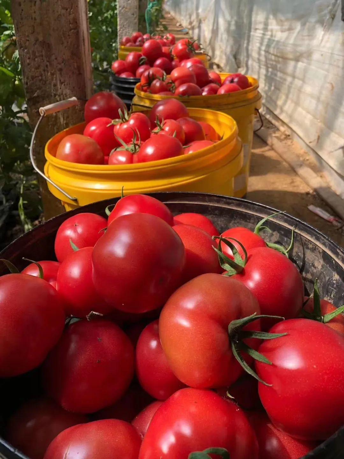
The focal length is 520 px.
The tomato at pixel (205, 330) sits 41.8 centimetres from the camera.
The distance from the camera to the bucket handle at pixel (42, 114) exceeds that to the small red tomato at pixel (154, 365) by 25.4 centimetres.
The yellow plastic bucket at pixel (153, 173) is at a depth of 65.2 centimetres.
